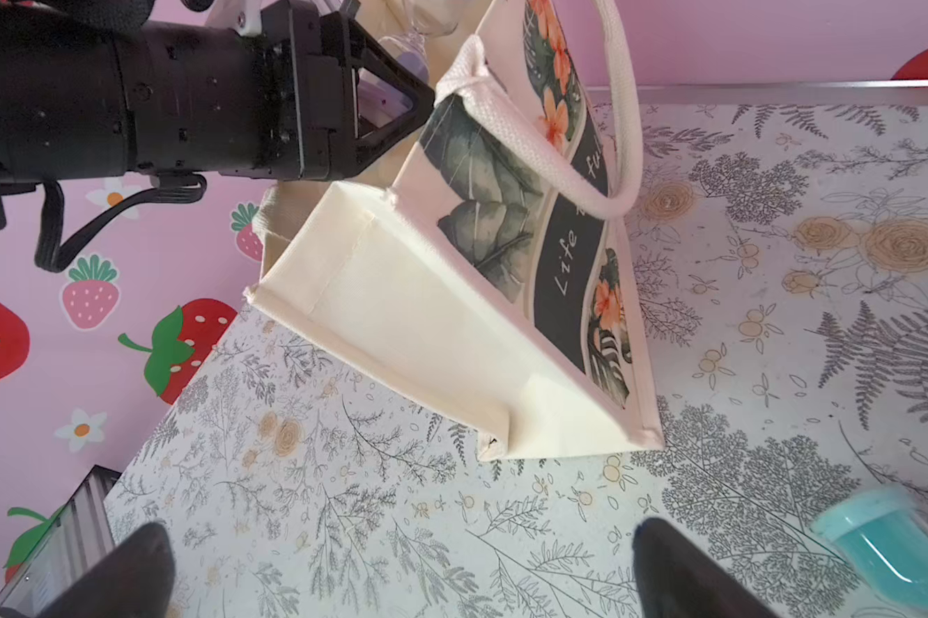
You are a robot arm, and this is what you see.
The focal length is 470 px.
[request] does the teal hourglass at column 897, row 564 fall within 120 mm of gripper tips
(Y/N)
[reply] N
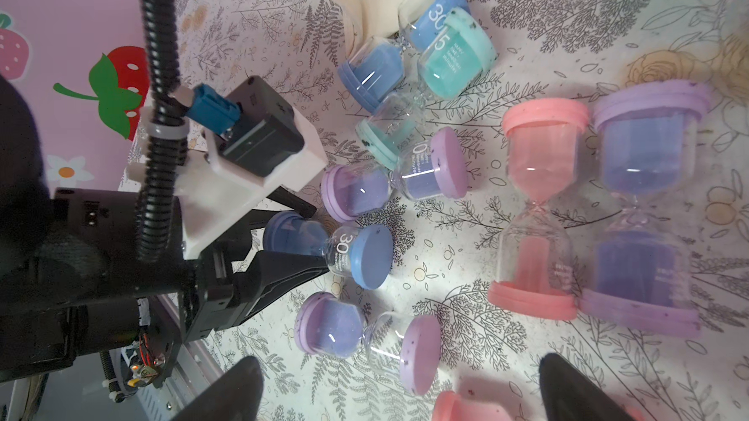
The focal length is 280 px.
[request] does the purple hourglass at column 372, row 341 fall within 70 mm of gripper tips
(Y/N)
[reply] N
